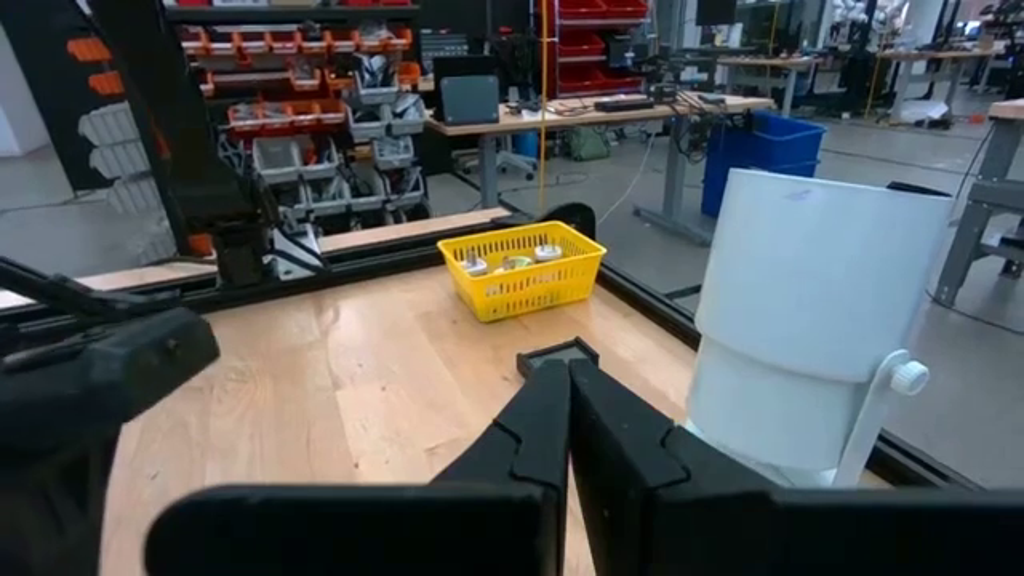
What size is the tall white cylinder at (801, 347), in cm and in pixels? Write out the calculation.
Actual size ≈ 15.2 cm
Edge pixels: (773, 465), (842, 182)
Apparent size = √((842 − 773)² + (465 − 182)²) = 291 px
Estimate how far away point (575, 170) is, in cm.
416.5
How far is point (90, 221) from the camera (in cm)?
318.5
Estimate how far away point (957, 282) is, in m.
2.196
